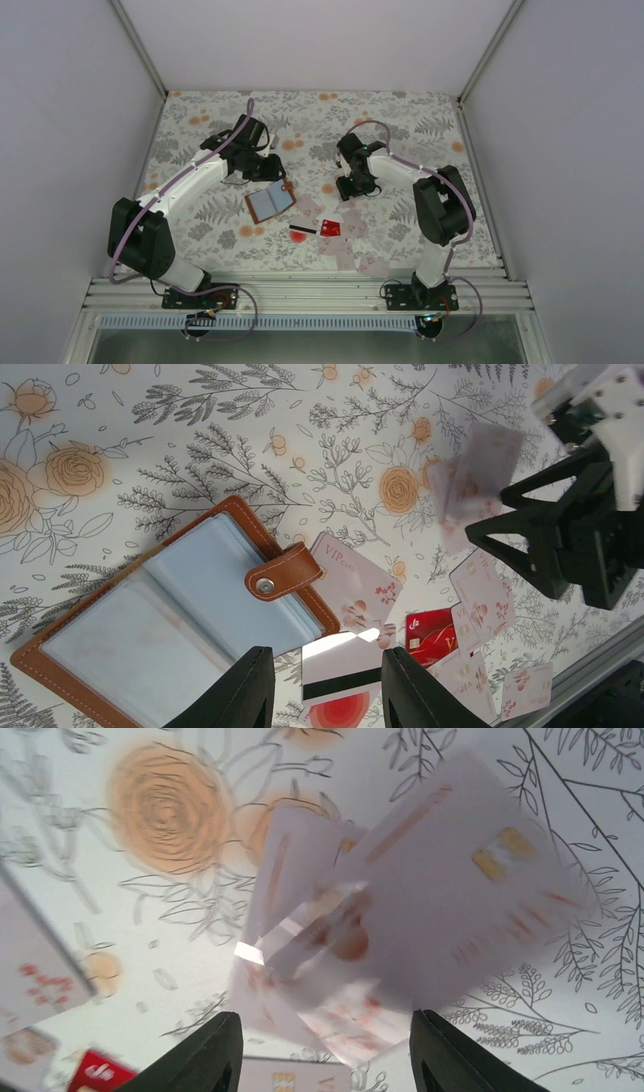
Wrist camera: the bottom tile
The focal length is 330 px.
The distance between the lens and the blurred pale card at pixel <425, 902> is 0.10 metres.
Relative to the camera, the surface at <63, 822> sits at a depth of 0.10 metres.
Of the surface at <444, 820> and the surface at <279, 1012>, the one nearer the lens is the surface at <444, 820>.
